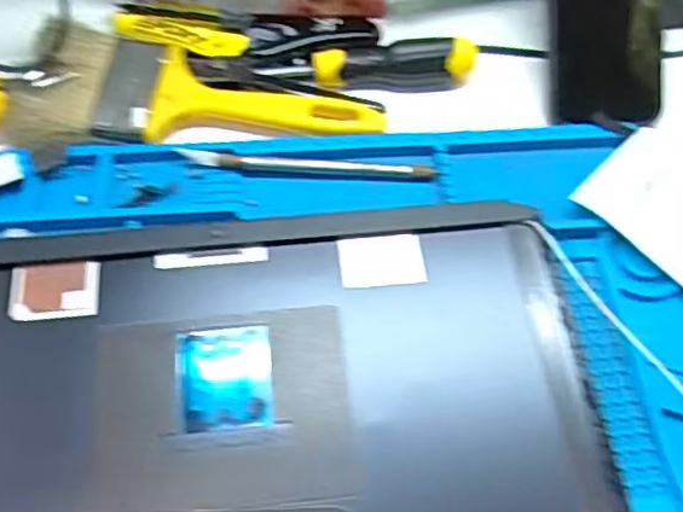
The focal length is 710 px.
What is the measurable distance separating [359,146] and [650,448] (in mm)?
232

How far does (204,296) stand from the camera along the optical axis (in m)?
0.373

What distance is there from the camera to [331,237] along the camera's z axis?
39.5 cm

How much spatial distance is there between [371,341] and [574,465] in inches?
4.50

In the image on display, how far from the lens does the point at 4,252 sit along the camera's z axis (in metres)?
0.388

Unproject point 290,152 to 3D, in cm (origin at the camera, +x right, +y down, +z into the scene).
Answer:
(-3.1, -6.3, 43.2)

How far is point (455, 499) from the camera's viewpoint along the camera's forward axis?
32.8 centimetres

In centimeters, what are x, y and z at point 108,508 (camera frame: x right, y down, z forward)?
(-10.4, 11.3, 31.7)

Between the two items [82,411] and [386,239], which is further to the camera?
[386,239]

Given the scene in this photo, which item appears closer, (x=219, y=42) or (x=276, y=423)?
(x=276, y=423)

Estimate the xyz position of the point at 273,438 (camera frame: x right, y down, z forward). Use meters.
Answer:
(-0.032, 0.087, 0.338)

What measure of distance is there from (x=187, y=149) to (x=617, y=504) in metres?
0.301

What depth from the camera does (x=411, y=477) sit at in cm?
33.1

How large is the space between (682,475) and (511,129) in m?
0.229

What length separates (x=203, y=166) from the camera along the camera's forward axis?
42.7 centimetres

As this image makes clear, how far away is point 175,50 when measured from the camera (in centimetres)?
45.5

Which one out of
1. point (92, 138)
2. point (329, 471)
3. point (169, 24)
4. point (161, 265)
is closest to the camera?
point (329, 471)

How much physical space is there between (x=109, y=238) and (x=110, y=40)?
14.2 centimetres

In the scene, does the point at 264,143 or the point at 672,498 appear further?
the point at 264,143

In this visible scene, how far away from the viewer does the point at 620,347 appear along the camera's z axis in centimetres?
36.6

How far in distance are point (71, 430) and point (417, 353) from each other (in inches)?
6.72

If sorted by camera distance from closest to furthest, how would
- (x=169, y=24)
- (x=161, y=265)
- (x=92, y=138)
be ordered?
(x=161, y=265)
(x=92, y=138)
(x=169, y=24)

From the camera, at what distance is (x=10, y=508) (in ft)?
1.027
